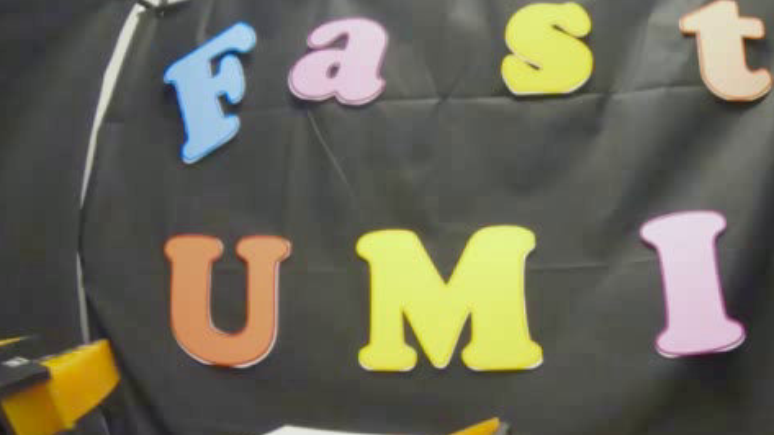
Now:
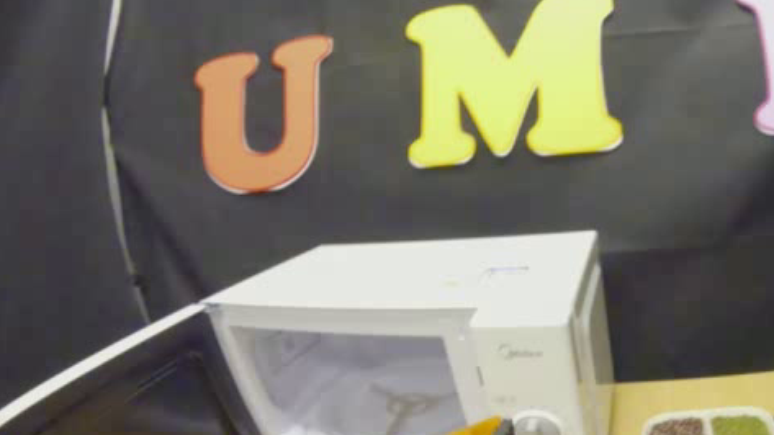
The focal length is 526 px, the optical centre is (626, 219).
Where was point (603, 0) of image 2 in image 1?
[527, 237]
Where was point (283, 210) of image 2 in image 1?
[248, 388]
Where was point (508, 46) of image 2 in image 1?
[445, 274]
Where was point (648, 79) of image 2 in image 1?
[565, 309]
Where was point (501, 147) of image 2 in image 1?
[439, 361]
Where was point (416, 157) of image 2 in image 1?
[365, 361]
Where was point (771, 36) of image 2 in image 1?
[670, 273]
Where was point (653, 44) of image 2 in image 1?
[570, 279]
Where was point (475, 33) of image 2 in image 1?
[416, 258]
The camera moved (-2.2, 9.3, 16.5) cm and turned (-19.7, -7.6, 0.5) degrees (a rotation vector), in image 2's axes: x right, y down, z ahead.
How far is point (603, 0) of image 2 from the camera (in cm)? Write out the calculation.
In image 1: (527, 237)
Lens distortion: too large to triangulate
Estimated depth ≈ 74.9 cm
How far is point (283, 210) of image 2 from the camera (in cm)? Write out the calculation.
In image 1: (248, 388)
Lens distortion: too large to triangulate
Estimated depth ≈ 77.2 cm
